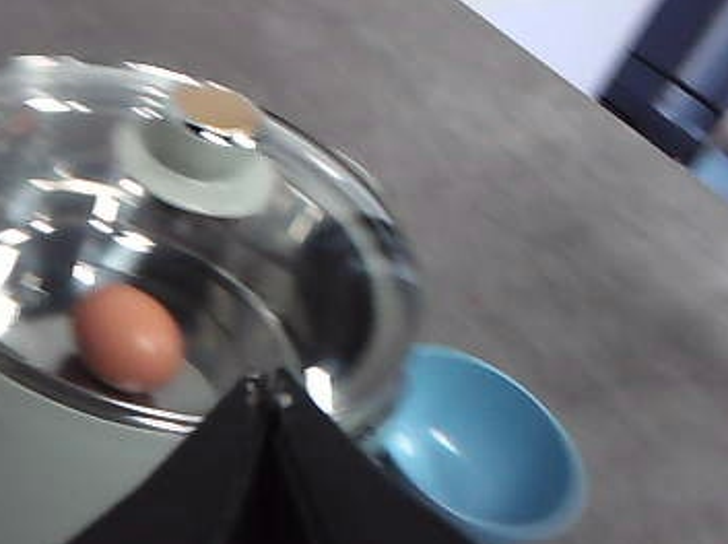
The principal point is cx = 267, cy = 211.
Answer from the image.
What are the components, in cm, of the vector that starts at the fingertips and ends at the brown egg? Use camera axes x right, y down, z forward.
[-6.0, 2.9, 27.8]

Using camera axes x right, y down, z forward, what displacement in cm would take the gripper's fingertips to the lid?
[-11.0, -4.2, 32.4]

